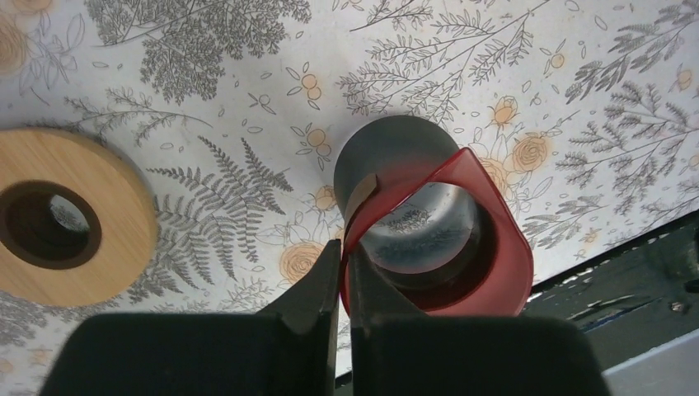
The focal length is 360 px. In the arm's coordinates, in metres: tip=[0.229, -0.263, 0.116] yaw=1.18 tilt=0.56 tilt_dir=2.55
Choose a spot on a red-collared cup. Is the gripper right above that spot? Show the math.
Red-collared cup: pixel (499, 247)
Where the gripper would land: (329, 178)
Offset right in the image ~ 0.070 m
Offset up in the image ~ -0.006 m
Image right, in the arm's axes = (cos(yaw), sin(yaw)) = (cos(1.18), sin(1.18)) = (0.381, 0.925)
Image up, in the arm's axes = (-sin(yaw), cos(yaw)) = (-0.925, 0.381)
Move = offset right * image right + offset up * image up = 0.070 * (0.381, 0.925) + (-0.006) * (-0.925, 0.381) = (0.032, 0.062) m
Goal = tip + move = (0.229, -0.263) + (0.032, 0.062) = (0.261, -0.201) m
Length of the move = sqrt(0.032**2 + 0.062**2) = 0.070 m
Lined up (within 0.02 m)? 0.070 >= 0.02, so no
